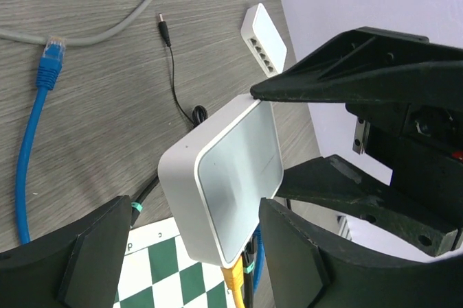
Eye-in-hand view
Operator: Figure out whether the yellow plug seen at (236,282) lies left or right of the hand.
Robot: Right.
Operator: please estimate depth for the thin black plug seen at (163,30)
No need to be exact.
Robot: 0.32m.
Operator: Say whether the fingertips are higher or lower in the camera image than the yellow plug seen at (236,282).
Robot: Higher.
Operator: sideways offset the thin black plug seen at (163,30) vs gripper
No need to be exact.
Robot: Left 0.03m.
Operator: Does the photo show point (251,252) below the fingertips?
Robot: Yes.
